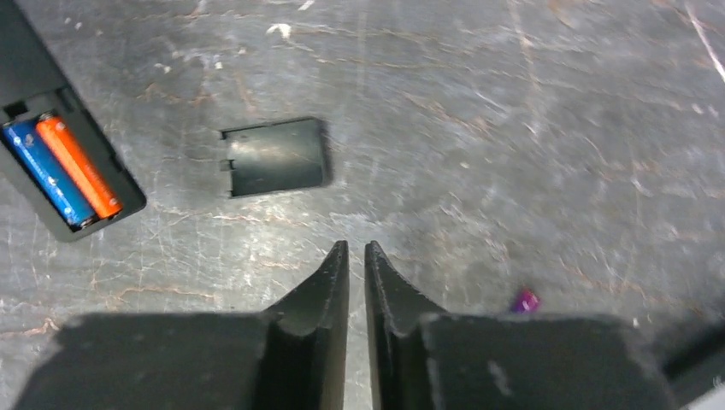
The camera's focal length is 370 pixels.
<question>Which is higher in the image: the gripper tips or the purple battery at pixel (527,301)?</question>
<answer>the gripper tips</answer>
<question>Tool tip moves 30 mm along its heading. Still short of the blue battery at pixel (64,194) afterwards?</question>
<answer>no</answer>
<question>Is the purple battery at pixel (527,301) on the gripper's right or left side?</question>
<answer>right</answer>
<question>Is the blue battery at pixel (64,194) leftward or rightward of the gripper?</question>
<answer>left</answer>
